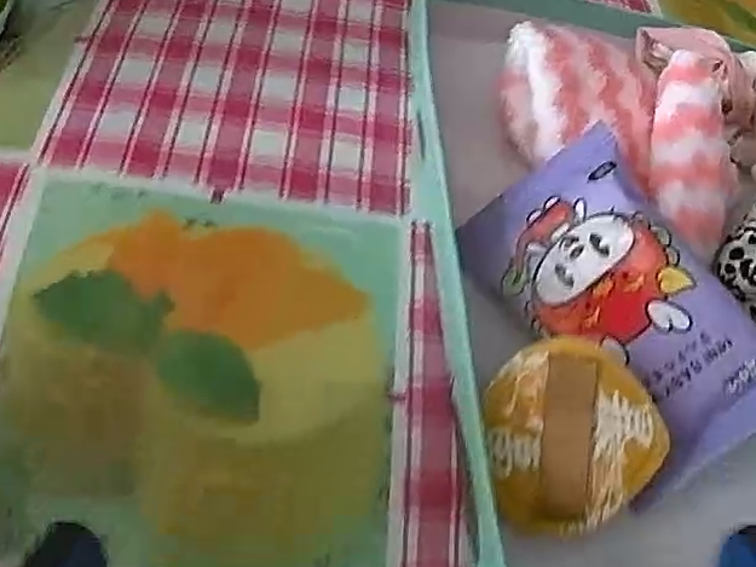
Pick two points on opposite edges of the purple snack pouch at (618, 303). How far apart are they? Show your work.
Real size: about 10.0 cm
Opposite edges: (524, 180), (730, 449)
Size in the image = sqrt((730 - 524)^2 + (449 - 180)^2) = 339 px
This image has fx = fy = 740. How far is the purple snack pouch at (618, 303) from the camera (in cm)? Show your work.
Distance = focal length * real size / size in the image = 740 * 10.0 / 339 = 21.8 cm
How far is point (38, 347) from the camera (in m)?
0.188
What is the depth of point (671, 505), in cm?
21.2
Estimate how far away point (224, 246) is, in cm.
21.6
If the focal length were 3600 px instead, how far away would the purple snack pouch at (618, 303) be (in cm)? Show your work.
Distance = focal length * real size / size in the image = 3600 * 10.0 / 339 = 106.2 cm
